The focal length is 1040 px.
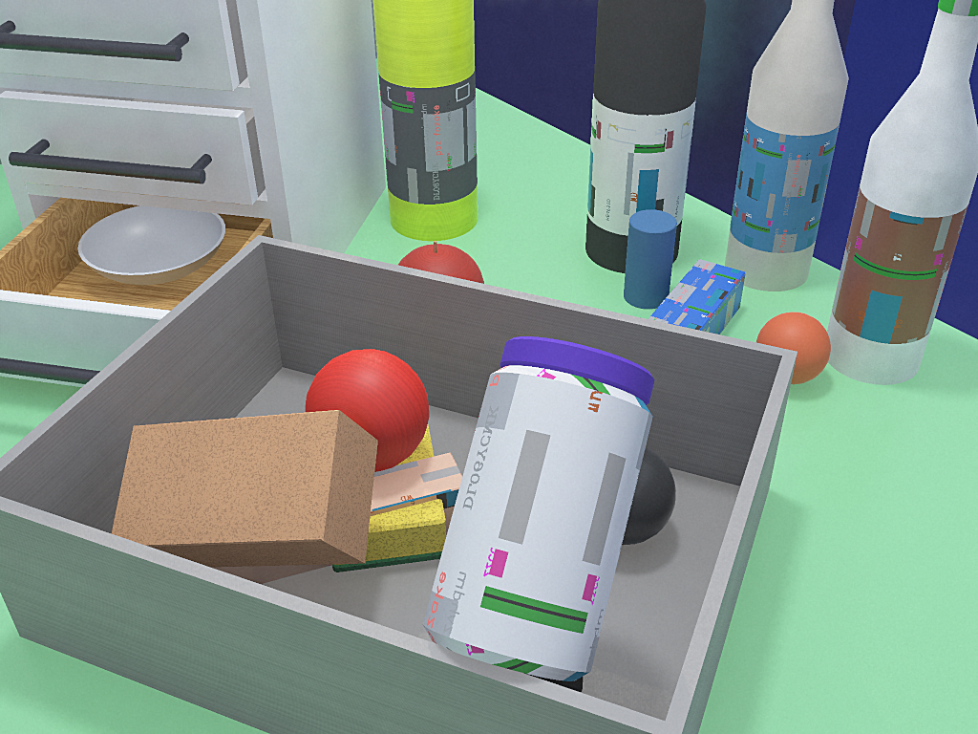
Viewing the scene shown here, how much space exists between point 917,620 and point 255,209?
57.6cm

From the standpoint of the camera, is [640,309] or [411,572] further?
[640,309]

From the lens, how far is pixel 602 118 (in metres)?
0.89

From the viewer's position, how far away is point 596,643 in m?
0.49

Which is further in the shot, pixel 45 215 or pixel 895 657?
pixel 45 215

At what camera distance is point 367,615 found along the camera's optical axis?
64.6 centimetres

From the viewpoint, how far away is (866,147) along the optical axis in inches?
102.82

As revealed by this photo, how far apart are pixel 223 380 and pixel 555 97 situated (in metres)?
1.24

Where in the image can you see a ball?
(800, 340)

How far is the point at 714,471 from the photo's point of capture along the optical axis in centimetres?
73.4

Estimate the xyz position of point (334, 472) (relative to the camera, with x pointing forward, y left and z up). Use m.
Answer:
(0.578, 0.085, -0.058)

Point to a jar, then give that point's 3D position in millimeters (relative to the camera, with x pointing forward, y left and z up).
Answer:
(542, 508), at (473, -24, -64)

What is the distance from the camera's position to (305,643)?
20.25 inches

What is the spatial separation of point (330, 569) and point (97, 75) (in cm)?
42.1

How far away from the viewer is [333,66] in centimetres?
90.9

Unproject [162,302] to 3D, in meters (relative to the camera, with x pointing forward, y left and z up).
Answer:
(0.897, 0.280, 0.055)

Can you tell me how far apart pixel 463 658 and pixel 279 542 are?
0.14m

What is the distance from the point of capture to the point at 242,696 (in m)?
0.57

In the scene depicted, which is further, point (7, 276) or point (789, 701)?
point (7, 276)
